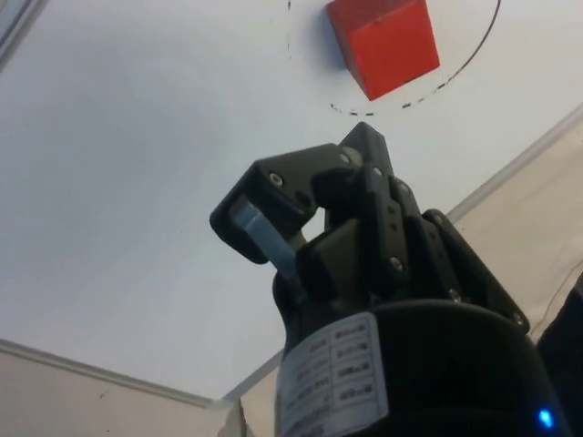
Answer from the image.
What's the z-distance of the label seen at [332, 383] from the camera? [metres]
Its depth is about 0.113 m.
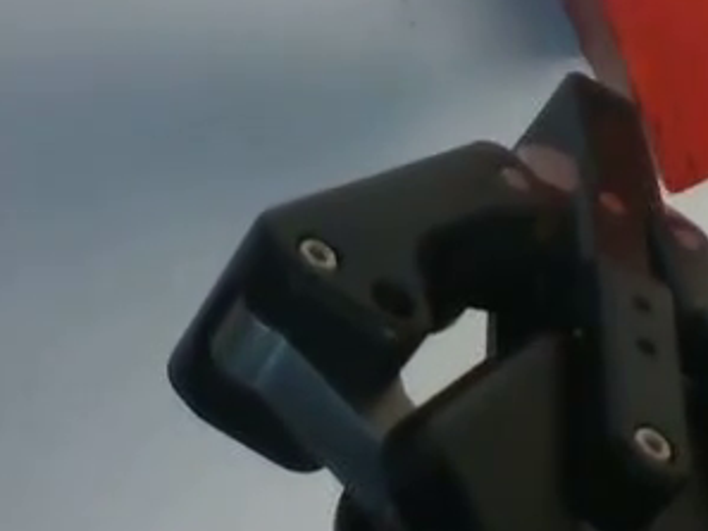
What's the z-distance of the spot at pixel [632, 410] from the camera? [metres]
Its depth is about 0.151 m.
